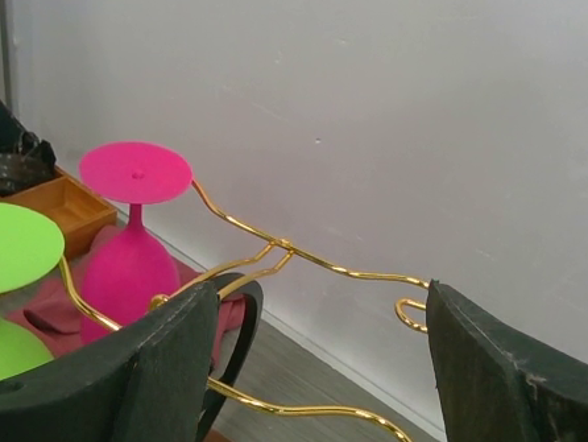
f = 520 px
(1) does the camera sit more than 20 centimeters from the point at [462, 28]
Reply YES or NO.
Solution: YES
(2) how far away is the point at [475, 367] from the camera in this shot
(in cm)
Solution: 10.0
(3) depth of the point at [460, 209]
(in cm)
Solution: 47.1
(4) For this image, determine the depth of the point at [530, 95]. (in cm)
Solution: 40.3
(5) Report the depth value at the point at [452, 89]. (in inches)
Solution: 17.1
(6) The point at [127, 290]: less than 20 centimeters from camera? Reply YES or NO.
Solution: NO
